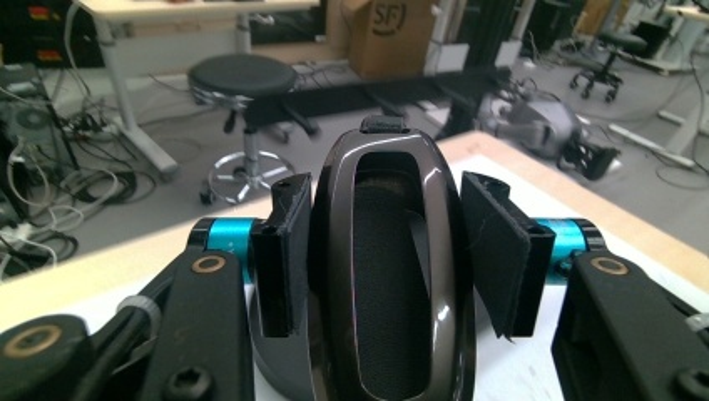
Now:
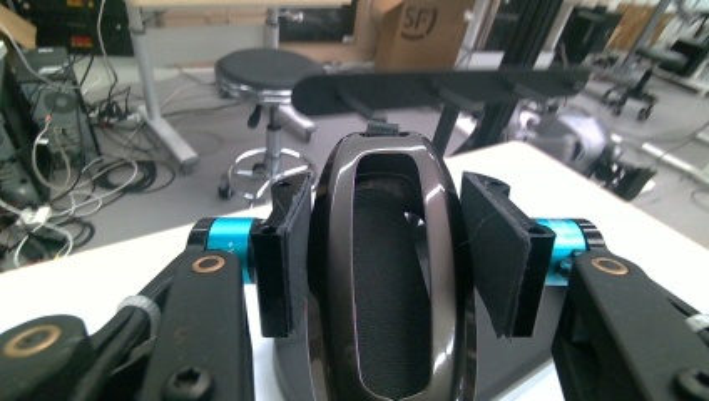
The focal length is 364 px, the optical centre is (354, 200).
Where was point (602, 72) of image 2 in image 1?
[570, 57]
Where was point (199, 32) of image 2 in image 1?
[170, 40]
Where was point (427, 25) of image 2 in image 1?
[397, 21]
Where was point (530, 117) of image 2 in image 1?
[502, 105]
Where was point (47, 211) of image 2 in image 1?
[28, 228]
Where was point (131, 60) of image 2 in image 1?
[102, 72]
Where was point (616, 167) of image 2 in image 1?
[584, 149]
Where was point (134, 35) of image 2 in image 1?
[103, 47]
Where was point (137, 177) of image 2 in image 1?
[118, 189]
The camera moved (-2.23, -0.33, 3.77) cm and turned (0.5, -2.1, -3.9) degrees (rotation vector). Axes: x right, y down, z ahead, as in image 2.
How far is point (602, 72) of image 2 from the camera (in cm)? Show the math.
Same point in image 1: (570, 57)
Lens distortion: small
With the camera's turn undone = (570, 57) rotated by (-0.5, 2.1, 3.9) degrees = (597, 73)
Disparity in x = 597 - 602 = -5 px, too small to triangulate
Depth: about 350.9 cm
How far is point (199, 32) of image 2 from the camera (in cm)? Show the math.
Same point in image 1: (170, 40)
Lens distortion: small
With the camera's turn undone = (170, 40) rotated by (-0.5, 2.1, 3.9) degrees = (198, 35)
Disparity in y = 35 - 32 = 3 px, too small to triangulate
Depth: about 151.1 cm
